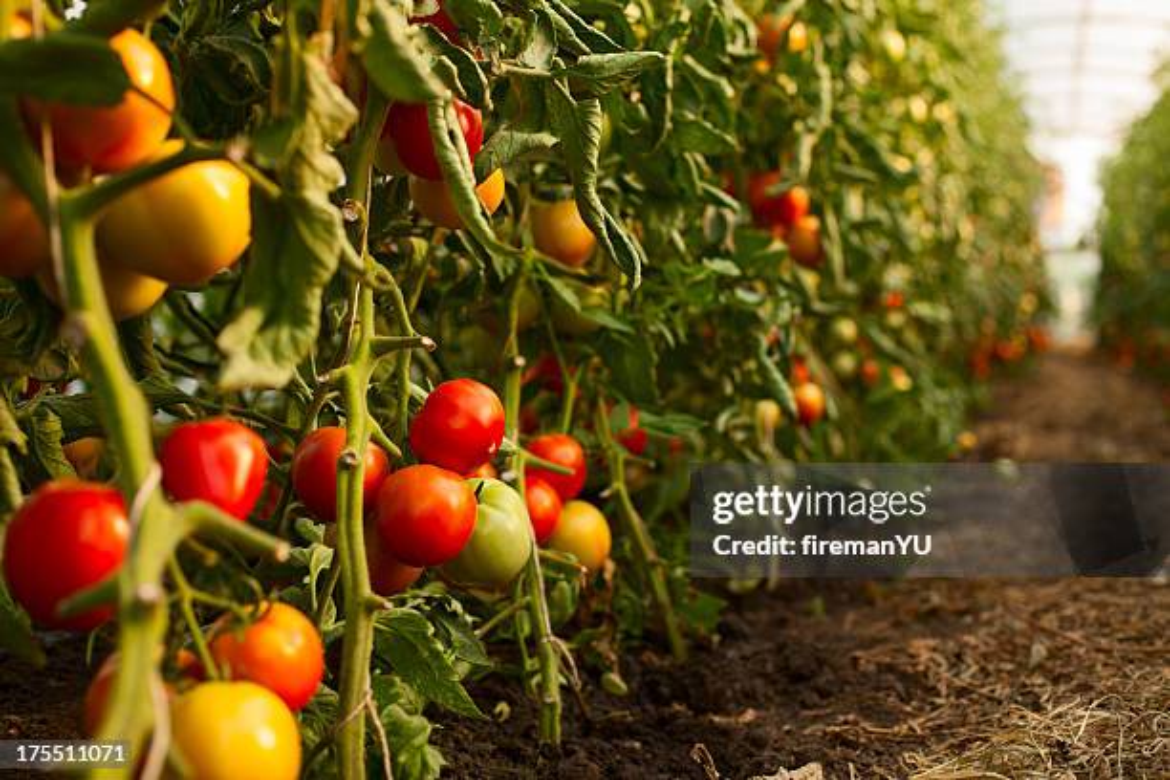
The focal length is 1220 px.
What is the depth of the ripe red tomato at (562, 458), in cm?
127.3
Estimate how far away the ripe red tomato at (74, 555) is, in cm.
59.6
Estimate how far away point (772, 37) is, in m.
1.787
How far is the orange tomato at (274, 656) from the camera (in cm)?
66.9
